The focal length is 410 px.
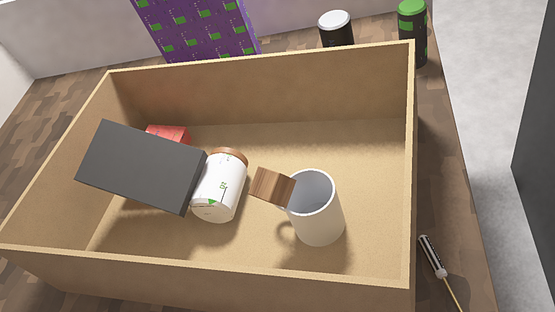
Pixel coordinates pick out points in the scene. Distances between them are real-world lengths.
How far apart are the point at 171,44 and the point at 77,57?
0.517 m

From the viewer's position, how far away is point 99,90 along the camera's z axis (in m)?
0.814

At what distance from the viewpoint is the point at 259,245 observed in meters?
0.677

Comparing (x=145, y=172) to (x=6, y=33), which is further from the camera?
(x=6, y=33)

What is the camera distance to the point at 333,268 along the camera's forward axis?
0.615 meters

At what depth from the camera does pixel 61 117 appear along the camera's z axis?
1105 mm

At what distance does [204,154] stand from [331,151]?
23.4 cm

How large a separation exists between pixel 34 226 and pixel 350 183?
0.531m

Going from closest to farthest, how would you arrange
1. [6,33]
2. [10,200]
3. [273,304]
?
[273,304] → [10,200] → [6,33]

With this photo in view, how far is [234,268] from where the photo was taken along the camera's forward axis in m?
0.471

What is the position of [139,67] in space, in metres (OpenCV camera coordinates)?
(-0.274, -0.175, 0.816)

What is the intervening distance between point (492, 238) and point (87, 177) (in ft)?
3.836

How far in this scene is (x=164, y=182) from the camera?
67.8 centimetres

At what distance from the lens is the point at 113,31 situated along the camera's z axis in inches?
44.02

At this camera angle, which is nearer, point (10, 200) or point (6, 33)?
point (10, 200)

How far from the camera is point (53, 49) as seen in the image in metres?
1.187

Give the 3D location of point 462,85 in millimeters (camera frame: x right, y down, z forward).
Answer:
(768, -292, 1708)

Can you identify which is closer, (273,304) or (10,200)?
(273,304)

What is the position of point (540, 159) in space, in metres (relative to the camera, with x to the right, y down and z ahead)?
(0.709, 0.009, 1.109)

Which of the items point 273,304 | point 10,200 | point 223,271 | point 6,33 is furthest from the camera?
point 6,33

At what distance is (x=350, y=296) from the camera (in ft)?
1.487

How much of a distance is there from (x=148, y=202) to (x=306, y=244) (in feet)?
0.871

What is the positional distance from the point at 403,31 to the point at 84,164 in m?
0.622
